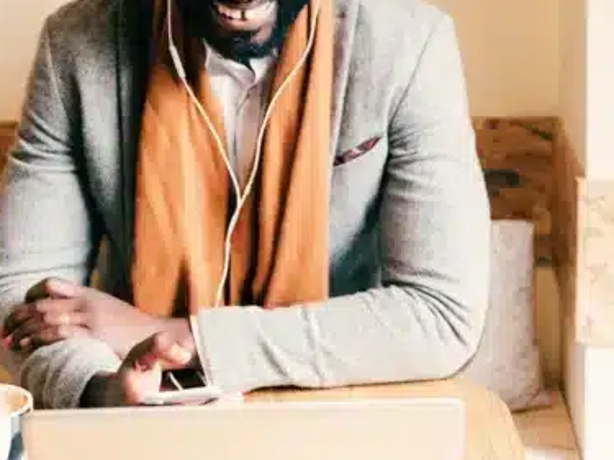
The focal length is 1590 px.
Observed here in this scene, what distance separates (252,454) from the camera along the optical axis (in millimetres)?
1361

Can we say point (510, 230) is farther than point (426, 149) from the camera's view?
Yes

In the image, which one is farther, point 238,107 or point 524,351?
point 524,351

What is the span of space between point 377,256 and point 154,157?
1.16ft

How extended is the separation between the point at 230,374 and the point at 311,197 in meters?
0.33

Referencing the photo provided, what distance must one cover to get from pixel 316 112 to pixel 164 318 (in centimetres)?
33

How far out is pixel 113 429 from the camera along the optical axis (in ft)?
4.44

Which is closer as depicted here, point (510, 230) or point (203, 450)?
point (203, 450)

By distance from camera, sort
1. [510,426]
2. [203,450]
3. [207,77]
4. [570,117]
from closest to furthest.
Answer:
[203,450] → [510,426] → [207,77] → [570,117]

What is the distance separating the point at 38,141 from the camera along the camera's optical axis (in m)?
2.12

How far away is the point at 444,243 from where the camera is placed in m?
2.05

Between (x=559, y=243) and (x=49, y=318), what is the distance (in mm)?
1019

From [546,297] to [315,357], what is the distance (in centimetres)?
94

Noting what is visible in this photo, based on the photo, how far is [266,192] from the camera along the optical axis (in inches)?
82.0

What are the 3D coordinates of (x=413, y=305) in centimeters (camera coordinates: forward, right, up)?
(198, 13, -9)

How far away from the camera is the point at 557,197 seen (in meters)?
2.64

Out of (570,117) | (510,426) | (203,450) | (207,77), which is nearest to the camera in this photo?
(203,450)

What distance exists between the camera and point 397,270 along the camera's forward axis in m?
2.05

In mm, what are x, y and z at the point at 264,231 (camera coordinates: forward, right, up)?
(2089, -55, -2)

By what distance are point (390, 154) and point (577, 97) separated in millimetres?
430

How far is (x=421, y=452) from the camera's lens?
53.9 inches

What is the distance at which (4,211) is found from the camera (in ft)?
6.90

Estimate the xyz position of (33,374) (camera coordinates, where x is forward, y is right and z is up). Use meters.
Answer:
(1.88, -0.32, -0.17)
